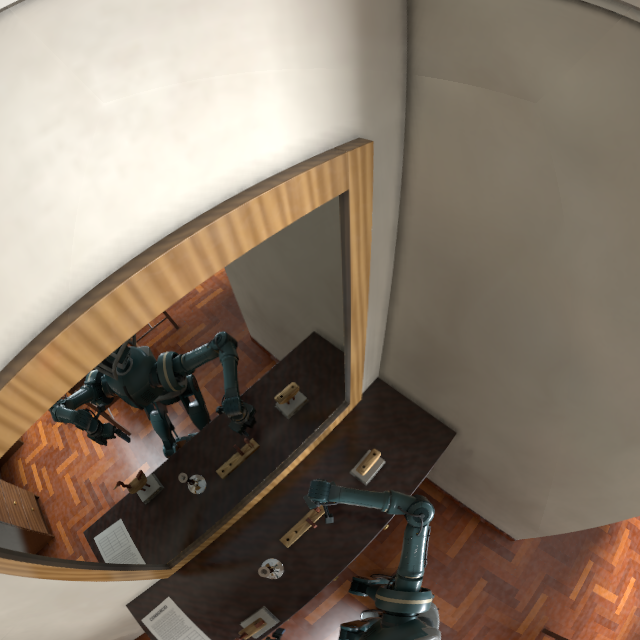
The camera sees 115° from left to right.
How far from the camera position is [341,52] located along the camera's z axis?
0.386 metres

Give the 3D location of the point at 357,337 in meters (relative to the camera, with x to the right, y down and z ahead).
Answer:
(0.110, 0.051, 0.933)

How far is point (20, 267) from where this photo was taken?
23.4cm

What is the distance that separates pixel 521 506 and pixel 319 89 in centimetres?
186.7

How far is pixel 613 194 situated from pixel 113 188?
0.763m

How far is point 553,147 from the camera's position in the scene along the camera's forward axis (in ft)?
1.350

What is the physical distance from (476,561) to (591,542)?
40.20 inches

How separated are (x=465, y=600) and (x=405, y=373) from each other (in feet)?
5.559

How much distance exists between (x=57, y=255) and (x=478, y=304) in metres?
0.891

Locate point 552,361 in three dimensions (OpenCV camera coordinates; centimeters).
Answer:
(62.0, 11.1, 69.3)

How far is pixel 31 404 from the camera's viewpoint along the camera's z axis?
0.275 meters

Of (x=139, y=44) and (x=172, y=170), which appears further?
(x=172, y=170)

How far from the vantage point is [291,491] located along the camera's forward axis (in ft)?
3.834

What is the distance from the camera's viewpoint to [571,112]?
0.343 metres

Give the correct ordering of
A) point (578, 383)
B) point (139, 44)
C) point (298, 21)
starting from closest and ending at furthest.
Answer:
point (139, 44), point (298, 21), point (578, 383)

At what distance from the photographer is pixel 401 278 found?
0.961 metres

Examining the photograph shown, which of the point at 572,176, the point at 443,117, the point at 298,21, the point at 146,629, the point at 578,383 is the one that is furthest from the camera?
the point at 146,629

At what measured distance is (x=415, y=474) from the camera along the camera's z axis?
1.169 m

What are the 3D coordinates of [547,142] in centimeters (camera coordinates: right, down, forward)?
(41.3, -32.2, 41.4)

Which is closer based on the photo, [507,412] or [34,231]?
[34,231]

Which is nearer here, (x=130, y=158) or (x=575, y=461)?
(x=130, y=158)

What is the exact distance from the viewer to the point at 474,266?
729 mm

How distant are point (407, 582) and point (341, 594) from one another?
1.247m
